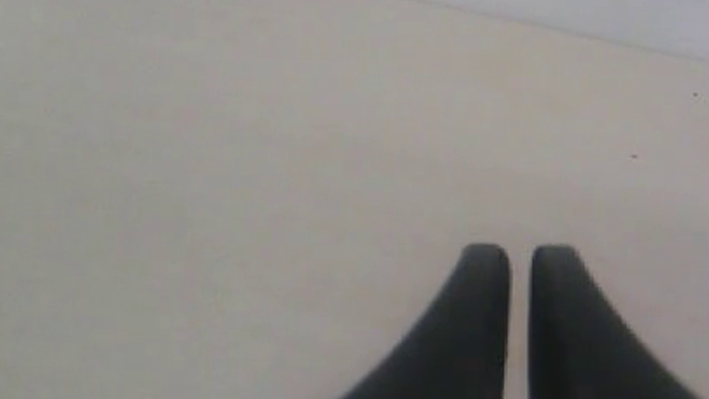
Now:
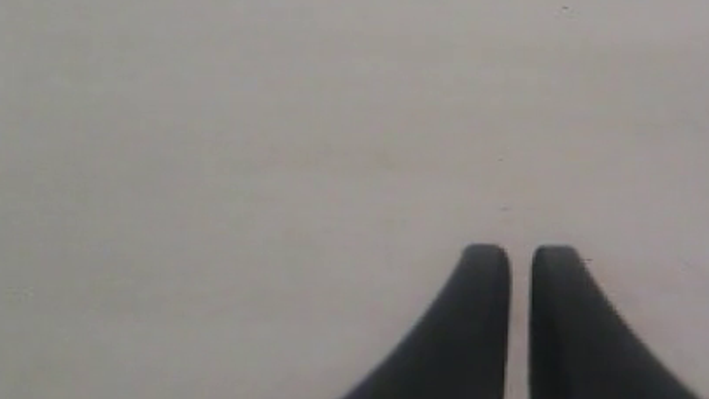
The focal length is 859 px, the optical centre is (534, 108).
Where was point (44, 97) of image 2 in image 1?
[107, 181]
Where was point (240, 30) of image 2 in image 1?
[310, 133]
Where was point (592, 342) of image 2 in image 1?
on the gripper
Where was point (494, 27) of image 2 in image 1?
[562, 173]
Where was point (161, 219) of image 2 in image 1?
[197, 356]
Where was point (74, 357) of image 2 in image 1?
out of view
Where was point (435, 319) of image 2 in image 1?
on the gripper
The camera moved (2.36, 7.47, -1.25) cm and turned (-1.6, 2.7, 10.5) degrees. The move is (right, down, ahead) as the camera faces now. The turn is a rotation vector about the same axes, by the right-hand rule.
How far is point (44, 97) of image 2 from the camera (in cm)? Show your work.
In image 1: (107, 181)
Lens distortion: small
Without the rotation = (107, 181) rotated by (1.6, -2.7, -10.5) degrees = (76, 240)
Shift in y = 240 − 97 = 143 px
Pixels from centre = 240 − 108 = 132 px
Depth = (focal length × move down − pixels from centre × move ahead) / shift = (859 × 7.47 − 132 × (-1.25)) / 143 = (6416.73 − (-165)) / 143 = 6581.73 / 143 = 46.0 cm
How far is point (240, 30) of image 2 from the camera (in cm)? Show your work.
In image 1: (310, 133)
Lens distortion: small
Without the rotation = (310, 133) rotated by (1.6, -2.7, -10.5) degrees = (273, 154)
Shift in y = 154 − 30 = 124 px
Pixels from centre = 154 − 108 = 46 px
Depth = (focal length × move down − pixels from centre × move ahead) / shift = (859 × 7.47 − 46 × (-1.25)) / 124 = (6416.73 − (-57.5)) / 124 = 6474.23 / 124 = 52.2 cm
